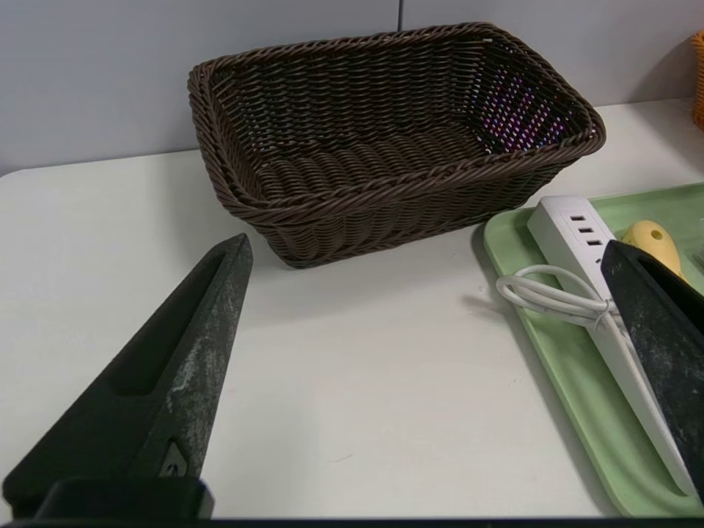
**what's the real distance pixel column 305, row 297 to pixel column 688, row 243
Use cm. Answer in a sentence.**
Pixel column 305, row 297 and pixel column 688, row 243 are 33.8 cm apart.

**Please report the distance between the lens and pixel column 688, row 243. Use cm. Answer in a sentence.**
Looking through the camera, pixel column 688, row 243 is about 39.5 cm away.

**Measure how far pixel column 132, row 358 and pixel column 378, row 430 are from each other. Use cm. Answer in a sentence.**
The actual distance between pixel column 132, row 358 and pixel column 378, row 430 is close to 24.4 cm.

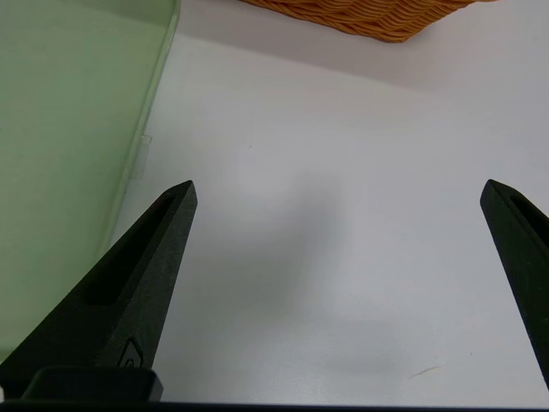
**what's the real distance pixel column 291, row 332 to pixel column 413, row 166
Use cm. Answer in a sentence.**
Pixel column 291, row 332 and pixel column 413, row 166 are 14.6 cm apart.

**Please report the distance between the lens and pixel column 215, row 270. Use cm. Answer in a sentence.**
Looking through the camera, pixel column 215, row 270 is about 22.4 cm away.

**Measure how far pixel column 259, row 349 and pixel column 215, row 270 are from each other. Use cm. Answer in a sentence.**
The actual distance between pixel column 259, row 349 and pixel column 215, row 270 is close to 5.2 cm.

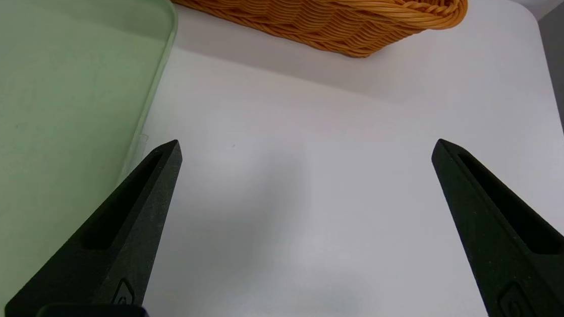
**what's the real distance pixel column 257, row 232 to pixel column 13, row 216
Use cm. Answer in a sentence.**
Pixel column 257, row 232 and pixel column 13, row 216 are 15.3 cm apart.

**Please report the distance between the lens and pixel column 86, row 138. Use cm. Answer in a sentence.**
Looking through the camera, pixel column 86, row 138 is about 22.6 cm away.

**Measure how far pixel column 137, row 193 and pixel column 86, row 138 are from each other. Use cm. Answer in a sentence.**
The actual distance between pixel column 137, row 193 and pixel column 86, row 138 is close to 16.9 cm.

